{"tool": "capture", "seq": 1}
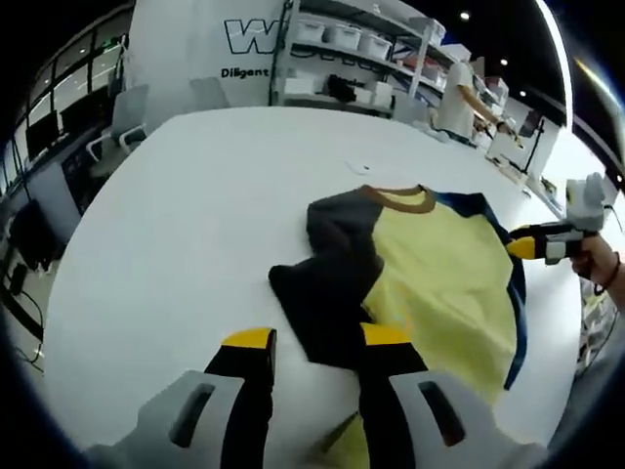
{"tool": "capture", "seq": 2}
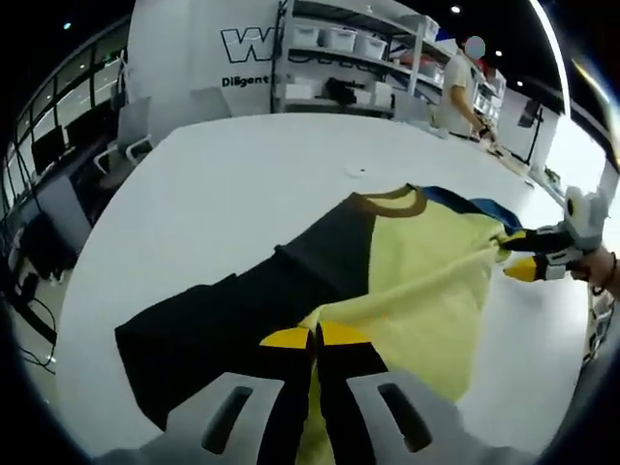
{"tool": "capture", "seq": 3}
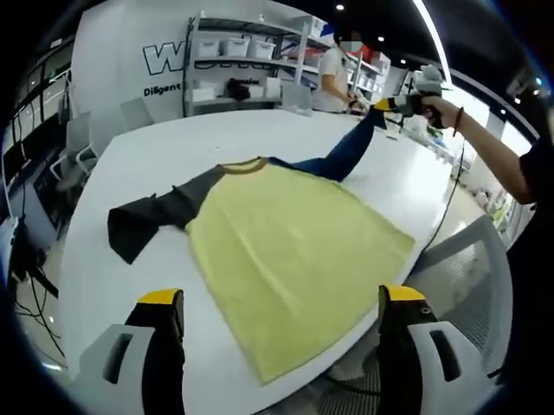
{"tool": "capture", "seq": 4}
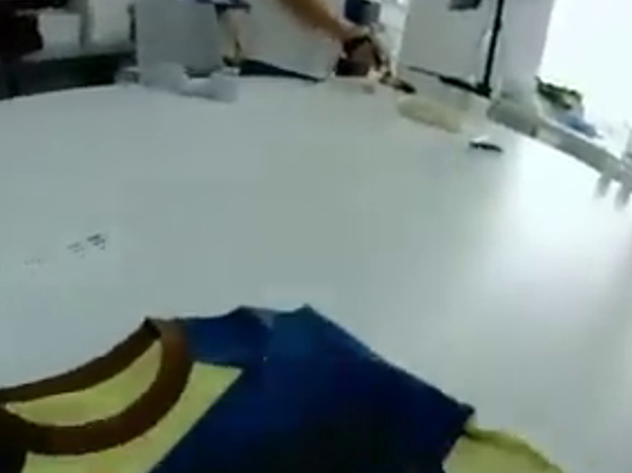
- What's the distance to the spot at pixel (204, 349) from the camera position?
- about 28.8 centimetres
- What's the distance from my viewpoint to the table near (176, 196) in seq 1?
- about 21.6 centimetres
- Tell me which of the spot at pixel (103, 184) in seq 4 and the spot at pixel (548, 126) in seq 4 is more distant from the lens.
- the spot at pixel (548, 126) in seq 4
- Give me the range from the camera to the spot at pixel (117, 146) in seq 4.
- about 59.5 centimetres
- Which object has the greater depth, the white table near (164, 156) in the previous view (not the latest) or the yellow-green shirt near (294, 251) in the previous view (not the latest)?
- the white table
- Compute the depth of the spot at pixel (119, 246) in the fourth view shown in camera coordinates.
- about 37.8 centimetres
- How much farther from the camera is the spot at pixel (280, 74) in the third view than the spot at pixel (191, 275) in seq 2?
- 240.6 centimetres
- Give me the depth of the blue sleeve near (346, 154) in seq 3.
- about 44.3 centimetres
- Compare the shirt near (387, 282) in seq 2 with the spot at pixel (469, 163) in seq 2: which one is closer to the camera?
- the shirt near (387, 282) in seq 2
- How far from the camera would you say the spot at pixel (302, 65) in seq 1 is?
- about 180.1 centimetres
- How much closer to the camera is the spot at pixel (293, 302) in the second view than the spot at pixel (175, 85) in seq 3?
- 161.8 centimetres
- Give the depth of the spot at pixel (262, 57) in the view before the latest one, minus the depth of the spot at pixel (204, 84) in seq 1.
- 60.4 centimetres
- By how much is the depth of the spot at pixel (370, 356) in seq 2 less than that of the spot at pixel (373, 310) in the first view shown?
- 5.3 centimetres
